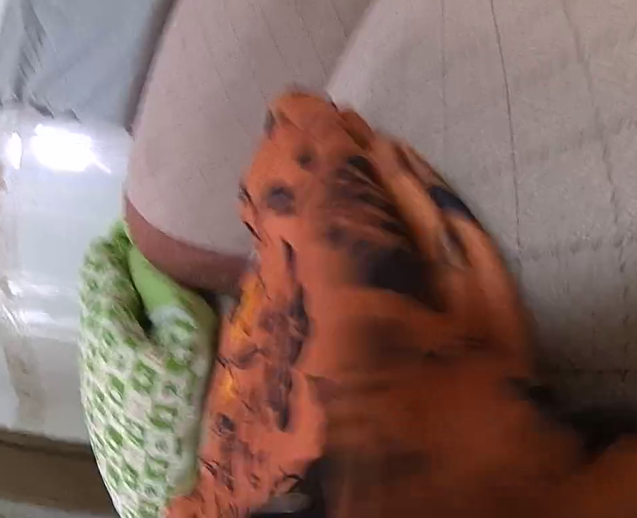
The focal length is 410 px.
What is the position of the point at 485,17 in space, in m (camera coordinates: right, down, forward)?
(0.066, -0.110, 0.148)

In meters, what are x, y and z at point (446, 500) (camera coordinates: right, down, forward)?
(0.022, 0.044, 0.062)

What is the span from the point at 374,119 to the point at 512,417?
0.643 feet

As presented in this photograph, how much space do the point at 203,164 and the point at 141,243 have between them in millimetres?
170

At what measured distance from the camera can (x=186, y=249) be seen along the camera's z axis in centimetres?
49.4

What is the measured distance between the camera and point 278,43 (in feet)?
1.199

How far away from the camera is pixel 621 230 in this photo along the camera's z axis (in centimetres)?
7.5

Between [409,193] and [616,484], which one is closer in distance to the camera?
[616,484]

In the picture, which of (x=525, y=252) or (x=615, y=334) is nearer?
(x=615, y=334)

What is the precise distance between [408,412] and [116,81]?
59.1cm

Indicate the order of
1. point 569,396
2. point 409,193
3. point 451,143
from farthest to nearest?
point 451,143
point 409,193
point 569,396

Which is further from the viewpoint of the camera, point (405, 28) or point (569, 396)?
point (405, 28)

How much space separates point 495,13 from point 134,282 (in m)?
0.560

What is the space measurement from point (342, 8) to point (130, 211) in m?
0.372

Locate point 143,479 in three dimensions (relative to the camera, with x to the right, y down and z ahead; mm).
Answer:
(-260, 287, 474)

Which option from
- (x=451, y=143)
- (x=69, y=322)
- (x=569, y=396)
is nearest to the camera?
(x=569, y=396)

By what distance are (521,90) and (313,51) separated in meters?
0.298

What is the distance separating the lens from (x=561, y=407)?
0.263 feet

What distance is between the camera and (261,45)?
0.367 meters

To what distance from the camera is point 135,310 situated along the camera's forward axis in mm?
519

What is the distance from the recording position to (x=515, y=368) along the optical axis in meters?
0.086

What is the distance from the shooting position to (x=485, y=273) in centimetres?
10.5

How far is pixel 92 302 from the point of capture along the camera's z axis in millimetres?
547
